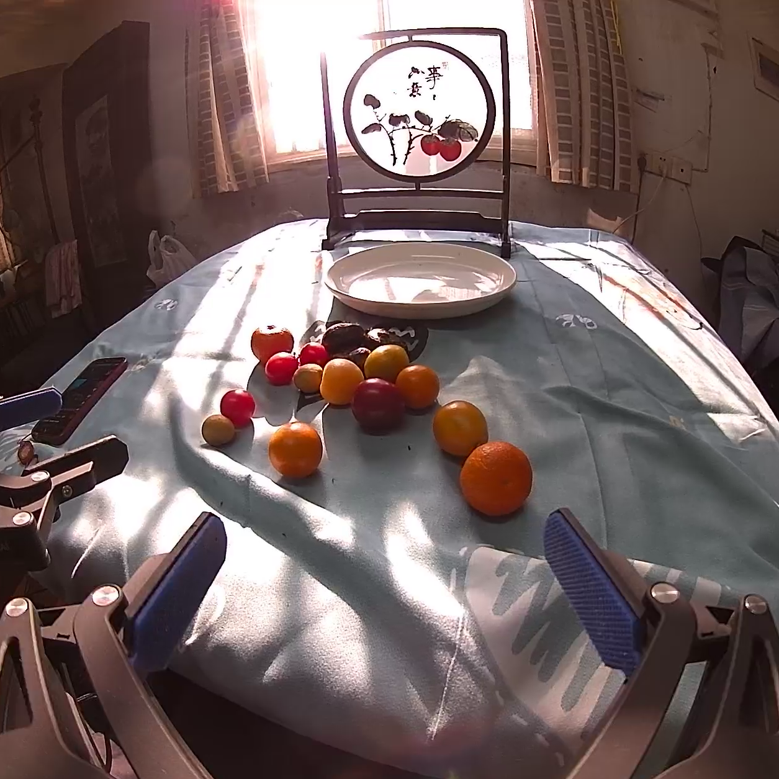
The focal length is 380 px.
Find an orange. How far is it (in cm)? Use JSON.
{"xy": [496, 475], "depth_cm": 21.2}
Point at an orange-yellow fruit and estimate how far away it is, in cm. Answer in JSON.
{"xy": [459, 424], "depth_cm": 25.6}
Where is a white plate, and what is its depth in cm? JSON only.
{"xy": [417, 279], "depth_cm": 52.7}
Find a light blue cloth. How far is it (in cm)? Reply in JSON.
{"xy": [403, 629], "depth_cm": 15.4}
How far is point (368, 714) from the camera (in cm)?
13.0
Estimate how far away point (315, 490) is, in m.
0.253
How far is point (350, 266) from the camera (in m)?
0.543
